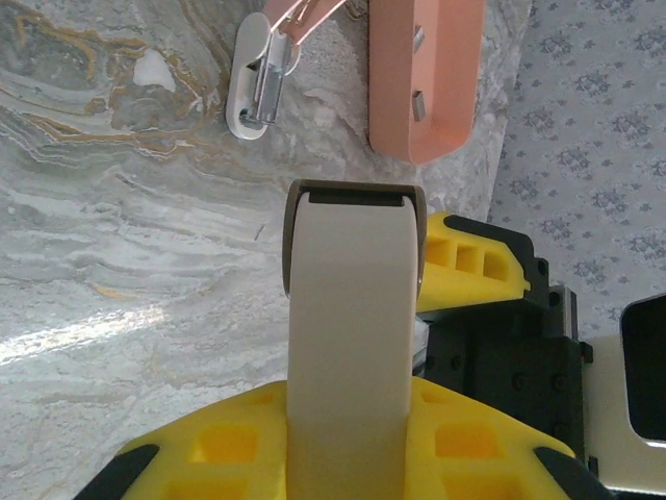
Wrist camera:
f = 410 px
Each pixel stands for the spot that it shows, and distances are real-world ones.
Query: Estimate the distance that separates the spot at <424, 109> and the spot at <526, 166>.
Result: I'd say 0.364 m.
Query: For my depth test, please say which of the spot at <281, 356> and the spot at <189, 265> is the farther object.
Result: I'd go with the spot at <281, 356>.
Query: closest to cam between the spot at <213, 222> and the spot at <631, 278>?
Result: That would be the spot at <213, 222>.
Query: Camera-wise, the spot at <526, 166> or the spot at <16, 338>, which is closer?
Result: Going with the spot at <16, 338>.
Query: Does the spot at <424, 109> fall at a range of less than 0.3 m from the camera? True or false?
Result: False.
Query: Tell me the distance between the spot at <213, 222> and the spot at <16, 338>.
Result: Straight line: 0.112 m.
